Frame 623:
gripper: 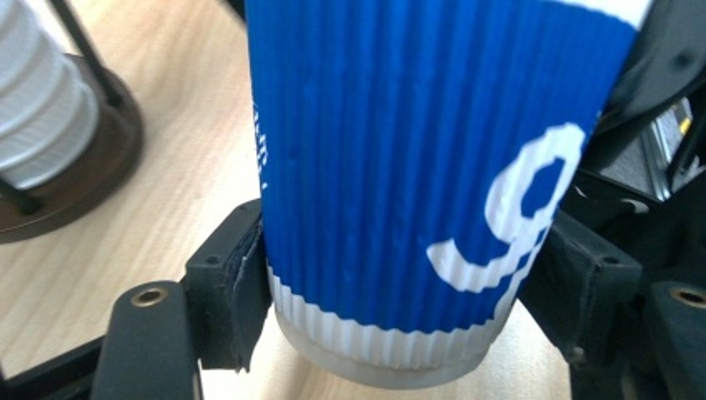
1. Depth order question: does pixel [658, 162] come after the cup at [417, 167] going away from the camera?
yes
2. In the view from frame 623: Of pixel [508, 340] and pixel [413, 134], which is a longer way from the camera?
pixel [508, 340]
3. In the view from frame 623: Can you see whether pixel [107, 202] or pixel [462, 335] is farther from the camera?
pixel [107, 202]
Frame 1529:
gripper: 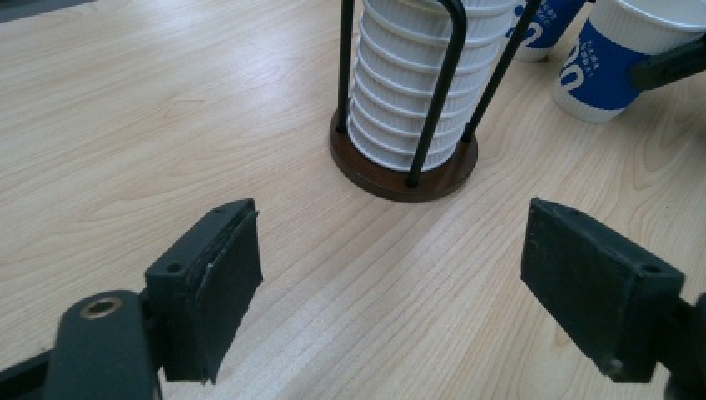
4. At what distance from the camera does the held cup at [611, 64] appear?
275mm
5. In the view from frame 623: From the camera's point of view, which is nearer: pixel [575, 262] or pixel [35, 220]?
pixel [575, 262]
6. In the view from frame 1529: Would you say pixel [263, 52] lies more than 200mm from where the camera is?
yes
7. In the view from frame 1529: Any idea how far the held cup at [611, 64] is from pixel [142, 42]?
385mm
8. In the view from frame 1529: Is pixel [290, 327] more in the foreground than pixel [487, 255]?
yes
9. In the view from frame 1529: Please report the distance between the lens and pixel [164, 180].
227mm
